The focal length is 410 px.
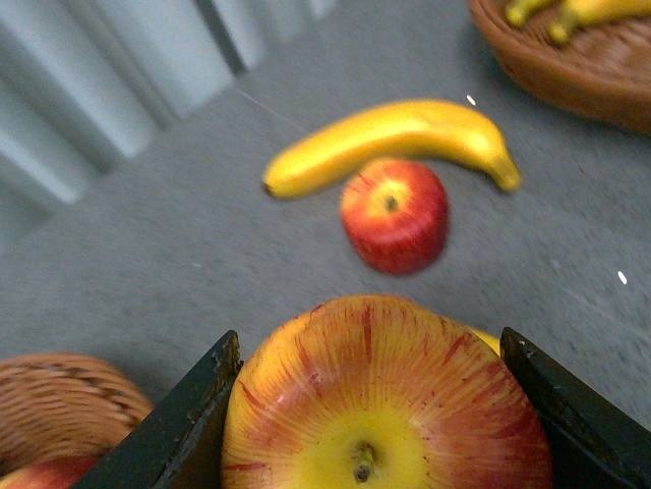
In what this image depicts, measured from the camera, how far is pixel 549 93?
28.8cm

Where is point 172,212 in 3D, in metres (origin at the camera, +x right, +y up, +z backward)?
(-0.142, 0.036, -0.377)

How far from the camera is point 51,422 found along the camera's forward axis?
0.784 ft

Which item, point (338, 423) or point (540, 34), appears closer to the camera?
point (338, 423)

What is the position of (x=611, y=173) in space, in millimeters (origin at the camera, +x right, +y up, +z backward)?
(194, 52, -272)

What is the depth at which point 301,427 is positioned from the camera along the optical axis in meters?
0.07

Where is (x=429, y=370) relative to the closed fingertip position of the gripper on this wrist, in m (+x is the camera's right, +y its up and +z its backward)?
(0.010, 0.000, 0.030)

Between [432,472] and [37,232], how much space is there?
481mm

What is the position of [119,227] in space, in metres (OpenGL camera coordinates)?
(-0.197, 0.022, -0.386)

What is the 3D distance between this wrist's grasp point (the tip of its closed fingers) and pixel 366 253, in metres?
0.14

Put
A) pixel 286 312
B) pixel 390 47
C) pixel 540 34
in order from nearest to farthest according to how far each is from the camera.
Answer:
pixel 286 312
pixel 540 34
pixel 390 47

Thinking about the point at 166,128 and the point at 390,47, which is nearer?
the point at 390,47

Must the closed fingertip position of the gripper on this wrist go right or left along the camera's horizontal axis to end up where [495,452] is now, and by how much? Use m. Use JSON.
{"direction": "right", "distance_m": 0.019}

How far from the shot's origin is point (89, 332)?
322mm

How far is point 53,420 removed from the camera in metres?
0.24

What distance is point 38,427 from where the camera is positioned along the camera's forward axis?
0.791ft

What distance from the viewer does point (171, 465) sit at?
6.0cm

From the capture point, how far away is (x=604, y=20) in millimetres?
310

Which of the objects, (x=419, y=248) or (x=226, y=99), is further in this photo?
(x=226, y=99)

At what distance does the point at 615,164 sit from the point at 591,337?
0.13 metres

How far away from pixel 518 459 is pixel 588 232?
0.24 m

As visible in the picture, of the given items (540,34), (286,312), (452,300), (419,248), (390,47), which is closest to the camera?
(419,248)

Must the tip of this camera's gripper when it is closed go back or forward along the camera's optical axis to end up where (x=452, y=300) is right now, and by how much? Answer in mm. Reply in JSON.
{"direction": "forward", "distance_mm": 154}

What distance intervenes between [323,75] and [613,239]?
0.31 meters

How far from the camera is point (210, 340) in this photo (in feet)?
0.94

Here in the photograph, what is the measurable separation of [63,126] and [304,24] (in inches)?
12.16
